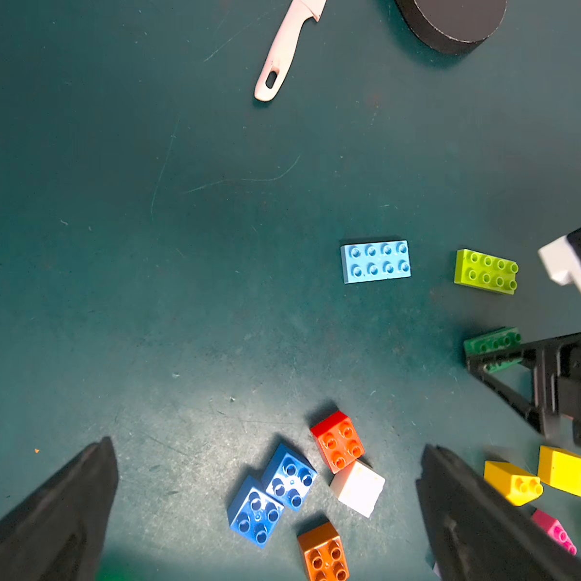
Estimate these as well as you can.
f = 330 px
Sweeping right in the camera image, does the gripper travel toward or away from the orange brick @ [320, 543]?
toward

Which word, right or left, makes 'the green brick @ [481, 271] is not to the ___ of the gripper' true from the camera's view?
left

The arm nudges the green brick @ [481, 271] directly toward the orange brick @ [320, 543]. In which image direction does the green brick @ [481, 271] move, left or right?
left

